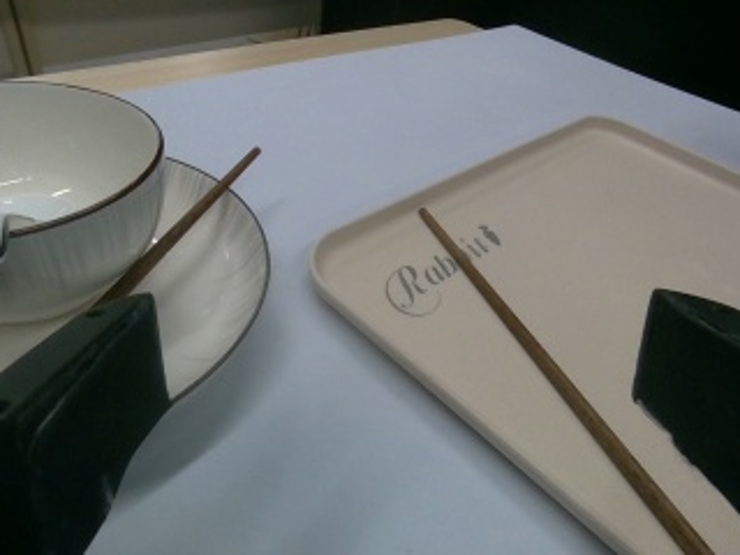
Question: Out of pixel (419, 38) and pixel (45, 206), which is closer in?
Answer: Pixel (45, 206).

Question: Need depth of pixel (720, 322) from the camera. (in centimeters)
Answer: 7.8 centimetres.

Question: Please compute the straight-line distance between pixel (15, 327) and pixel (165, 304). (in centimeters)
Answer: 5.8 centimetres.

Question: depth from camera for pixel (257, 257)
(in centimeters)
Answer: 22.3 centimetres.

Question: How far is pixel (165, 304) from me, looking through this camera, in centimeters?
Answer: 22.0 centimetres.

